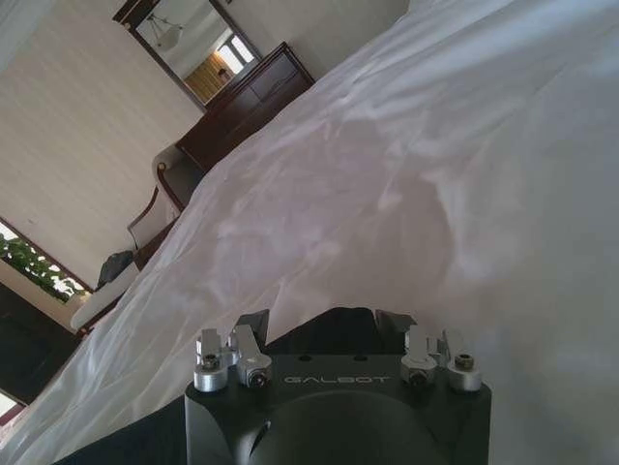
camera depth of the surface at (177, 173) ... 306.8cm
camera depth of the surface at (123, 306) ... 71.6cm
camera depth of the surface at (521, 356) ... 13.9cm
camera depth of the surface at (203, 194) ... 112.1cm
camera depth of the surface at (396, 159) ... 36.6cm
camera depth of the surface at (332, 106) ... 72.6cm
